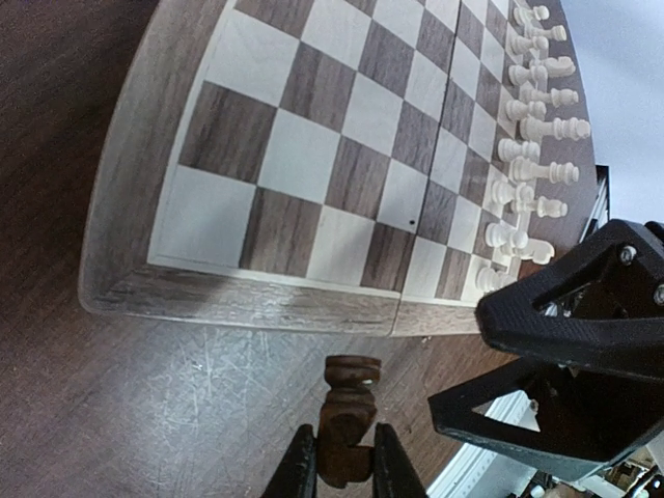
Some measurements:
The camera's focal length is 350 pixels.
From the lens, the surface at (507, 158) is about 8 inches away.
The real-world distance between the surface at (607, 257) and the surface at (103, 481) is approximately 9 inches.
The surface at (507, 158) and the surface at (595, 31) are 15 inches apart.
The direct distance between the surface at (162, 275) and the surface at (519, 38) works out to 11 inches.
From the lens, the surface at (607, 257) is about 4 inches away.
